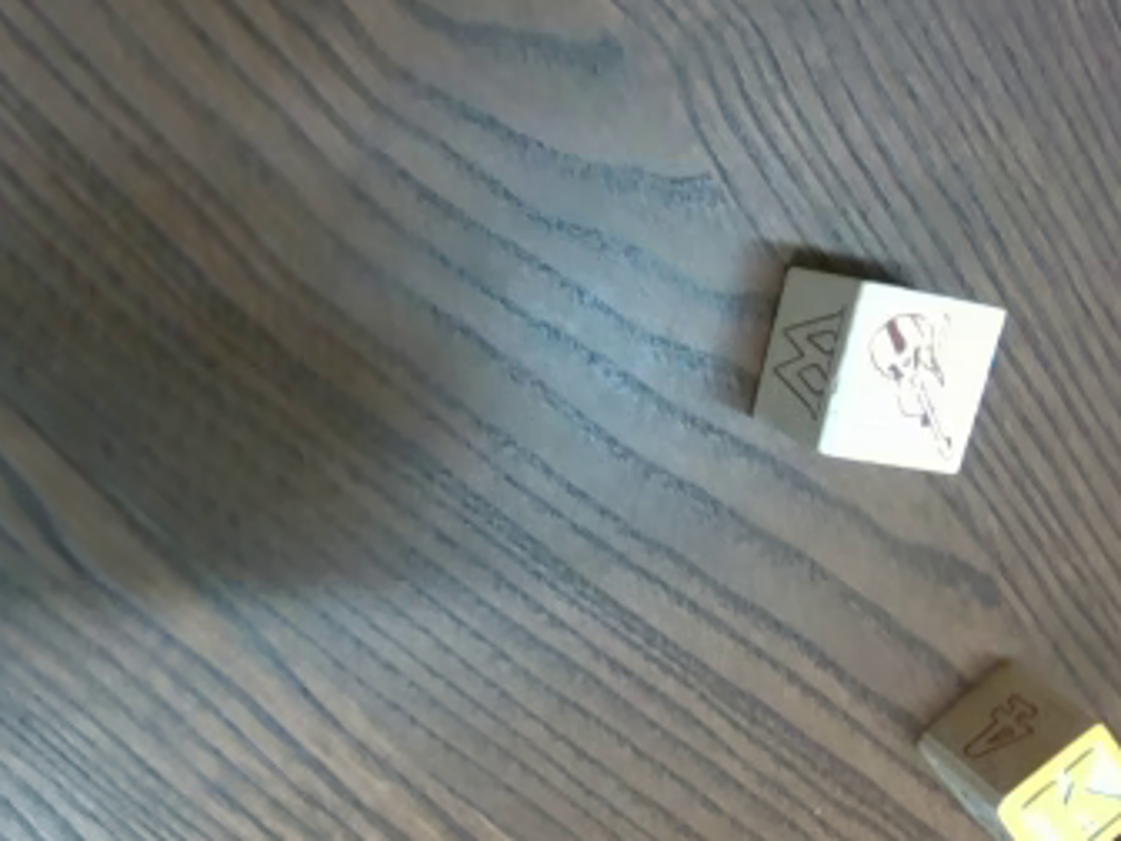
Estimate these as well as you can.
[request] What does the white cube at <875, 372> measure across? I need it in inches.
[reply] 1.5 inches
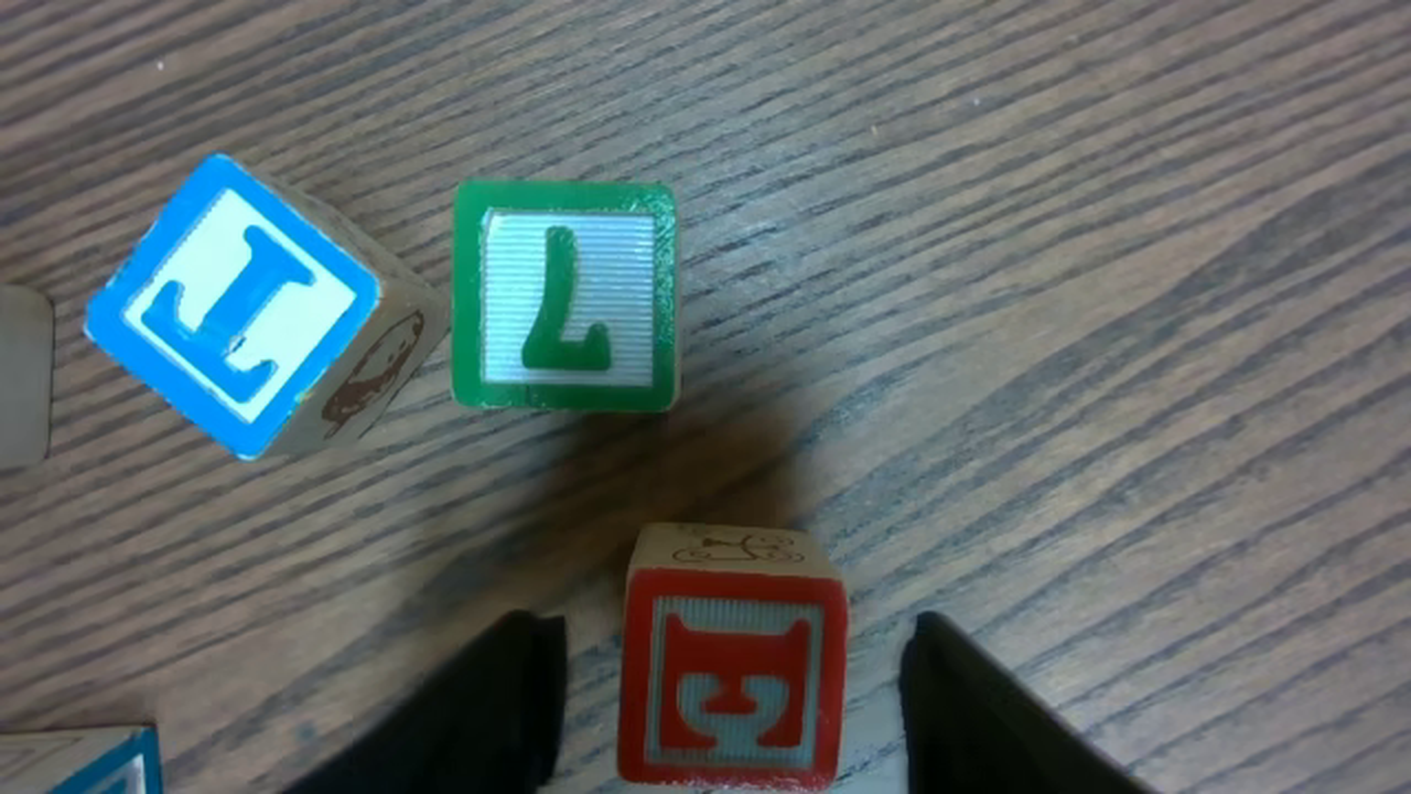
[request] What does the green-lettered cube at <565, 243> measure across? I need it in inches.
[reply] 1.1 inches
